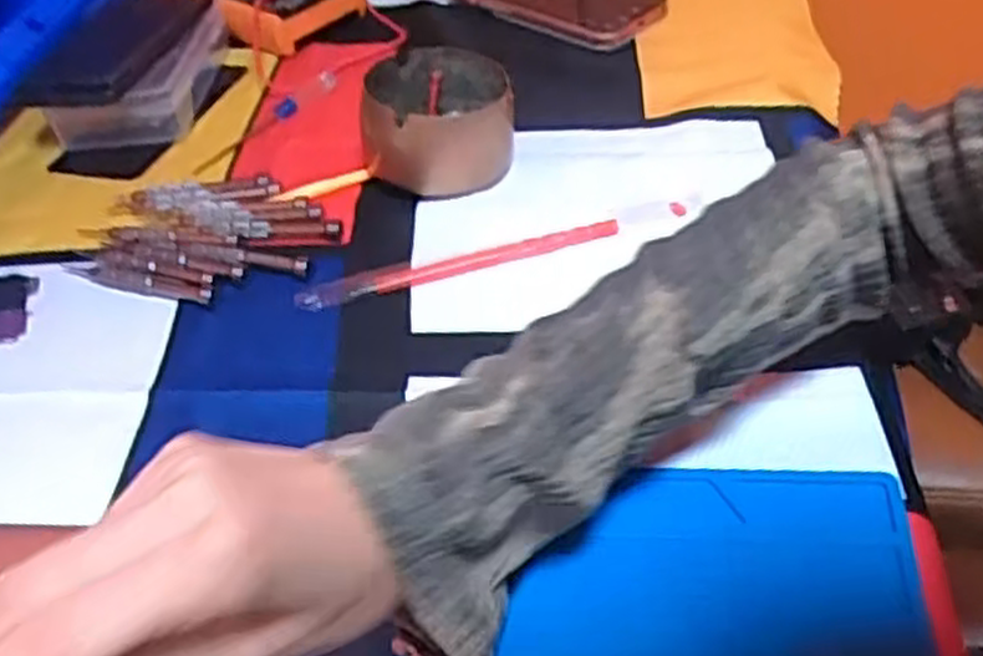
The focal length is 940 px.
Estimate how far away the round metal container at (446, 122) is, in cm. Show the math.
Endpoints: (360, 122), (514, 122)
Physical size ≈ 8.9 cm
Size in pixels = 514 - 360 = 154 px
Distance = focal length × physical size / size in pixels = 940 × 8.9 / 154 = 54.3 cm
